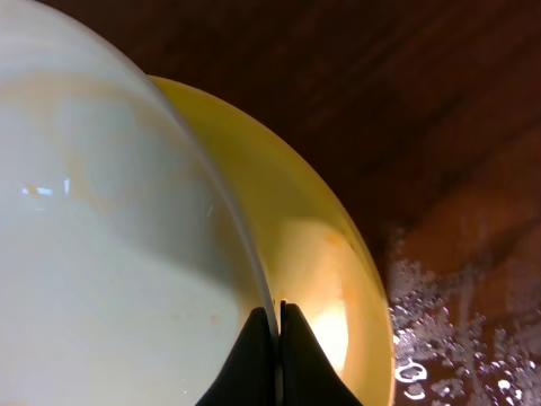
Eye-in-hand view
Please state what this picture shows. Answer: The picture shows a pale, round dish overlapping a yellow one on a dark brown surface, with the dark tips of a gripper at the rim of the pale dish.
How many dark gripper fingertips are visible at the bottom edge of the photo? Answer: Two dark gripper fingertips are visible.
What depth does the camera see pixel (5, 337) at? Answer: 143 millimetres.
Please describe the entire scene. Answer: A pale, whitish dish with faint orange-tinted smears fills the left side of the view and partly covers a yellow dish beneath it. Both are above a dark reddish-brown surface, which has glistening, wet-looking spots at the lower right. The dark, pointed tips of a gripper appear at the bottom, on either side of the pale dish's rim.
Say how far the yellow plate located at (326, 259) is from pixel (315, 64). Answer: 63 millimetres.
